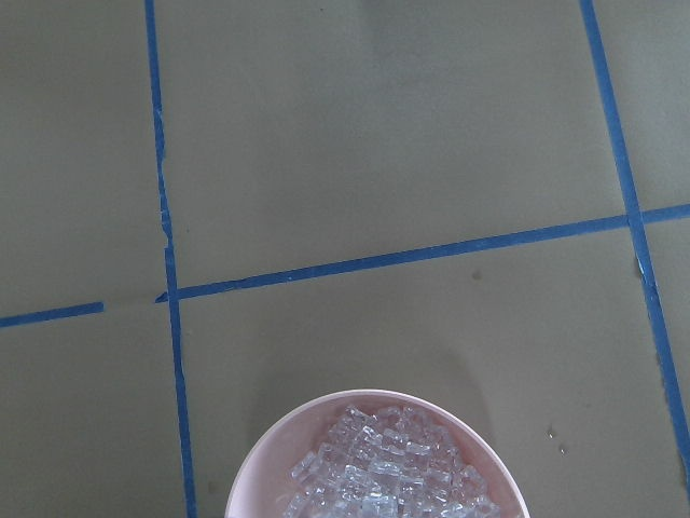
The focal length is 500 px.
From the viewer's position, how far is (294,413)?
0.334m

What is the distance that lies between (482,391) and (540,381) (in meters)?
0.047

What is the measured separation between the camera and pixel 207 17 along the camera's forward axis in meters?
0.493

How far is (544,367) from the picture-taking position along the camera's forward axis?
40.3 cm

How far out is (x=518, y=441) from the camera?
400 mm

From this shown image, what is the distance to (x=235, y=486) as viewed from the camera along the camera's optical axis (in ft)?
1.098

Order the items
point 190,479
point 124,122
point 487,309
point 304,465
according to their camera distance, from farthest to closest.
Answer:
point 124,122 > point 190,479 > point 487,309 > point 304,465

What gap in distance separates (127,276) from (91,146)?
0.140m

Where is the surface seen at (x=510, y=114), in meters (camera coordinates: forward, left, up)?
(0.430, -0.141, 0.123)

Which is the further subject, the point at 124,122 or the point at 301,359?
the point at 124,122

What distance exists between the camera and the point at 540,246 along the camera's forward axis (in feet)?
1.357

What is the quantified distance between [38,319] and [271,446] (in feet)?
0.970

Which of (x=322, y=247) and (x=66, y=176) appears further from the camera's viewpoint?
(x=66, y=176)

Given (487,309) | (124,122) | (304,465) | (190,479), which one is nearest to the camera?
(304,465)

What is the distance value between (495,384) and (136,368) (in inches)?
12.70

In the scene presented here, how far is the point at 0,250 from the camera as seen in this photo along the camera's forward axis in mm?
505

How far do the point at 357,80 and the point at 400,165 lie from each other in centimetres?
9.1

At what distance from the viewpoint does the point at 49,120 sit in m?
0.513

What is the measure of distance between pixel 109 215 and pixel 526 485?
1.461 feet

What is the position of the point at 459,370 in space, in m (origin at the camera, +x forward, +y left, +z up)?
(0.414, -0.094, -0.094)

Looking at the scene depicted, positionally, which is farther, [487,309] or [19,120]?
[19,120]

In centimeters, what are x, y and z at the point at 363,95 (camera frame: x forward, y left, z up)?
(45.5, -1.6, 14.8)

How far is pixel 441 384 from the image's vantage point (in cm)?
41.5
